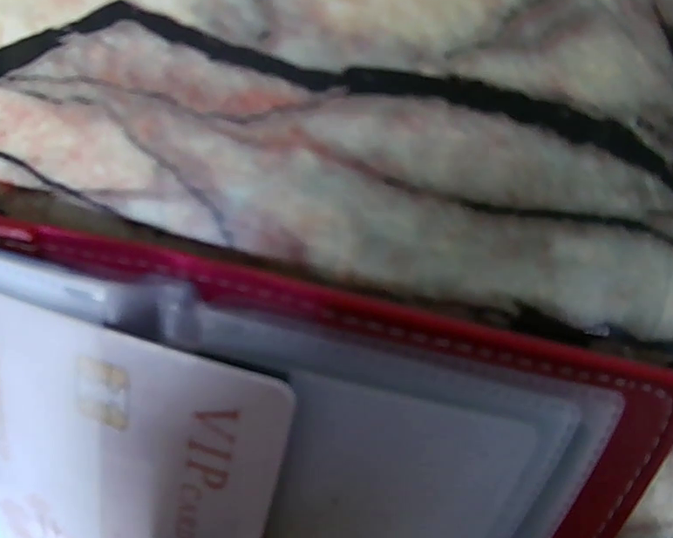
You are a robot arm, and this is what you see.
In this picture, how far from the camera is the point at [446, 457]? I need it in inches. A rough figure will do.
3in

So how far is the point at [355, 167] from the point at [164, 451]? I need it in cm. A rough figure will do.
5cm

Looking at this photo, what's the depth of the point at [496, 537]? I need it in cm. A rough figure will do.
8cm

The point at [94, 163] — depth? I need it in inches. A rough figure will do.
3in

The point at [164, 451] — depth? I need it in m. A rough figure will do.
0.08m

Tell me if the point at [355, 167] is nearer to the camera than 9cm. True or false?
true

